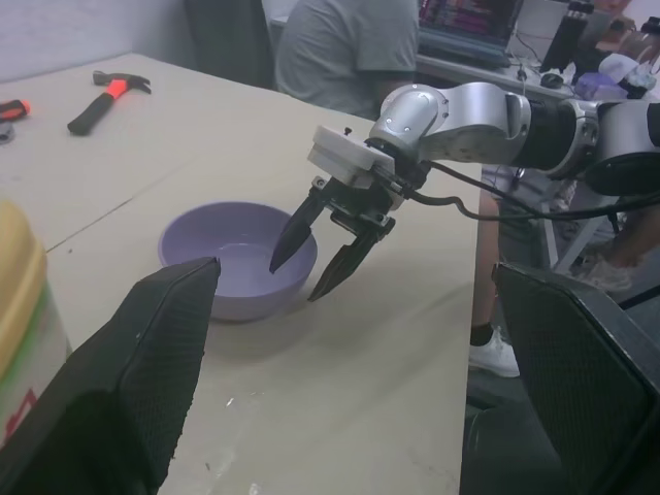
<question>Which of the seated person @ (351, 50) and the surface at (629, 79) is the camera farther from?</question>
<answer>the surface at (629, 79)</answer>
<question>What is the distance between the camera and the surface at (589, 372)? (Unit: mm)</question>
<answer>66 millimeters</answer>
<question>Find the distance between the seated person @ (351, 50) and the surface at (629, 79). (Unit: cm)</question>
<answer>86.0 centimeters</answer>
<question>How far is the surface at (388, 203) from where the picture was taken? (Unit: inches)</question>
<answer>12.2 inches</answer>
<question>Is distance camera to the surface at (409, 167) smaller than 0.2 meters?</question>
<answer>nope</answer>
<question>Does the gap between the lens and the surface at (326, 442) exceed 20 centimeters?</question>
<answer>yep</answer>
